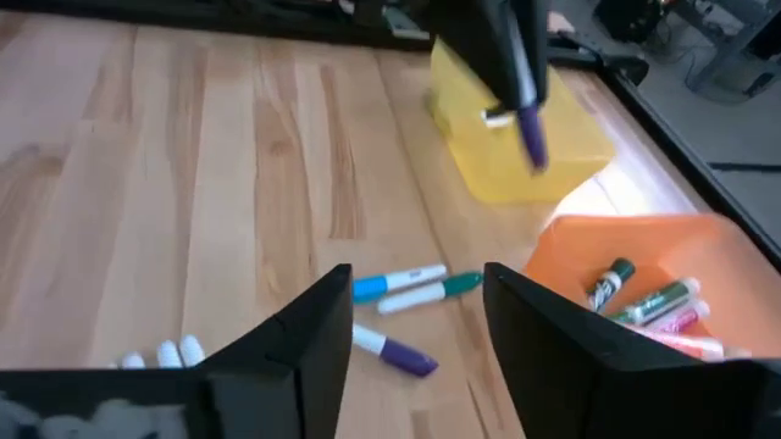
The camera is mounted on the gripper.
Q1. Seen in this image, does the white-barrelled marker located at (190, 349) lie right or left of the gripper?
A1. Left

Q2. Reply with right or left: which side of the blue-capped marker located at (370, 287) is the white-barrelled marker located at (190, 349) on in the image?
A2. Left

Q3. Left or right: which way does the white-barrelled marker located at (190, 349) travel to reach the purple marker located at (397, 354) in this shot?
A3. Right

Q4. The green-capped marker located at (461, 282) is the goal: which vertical direction on screen gets the purple marker located at (397, 354) there?
A4. Up

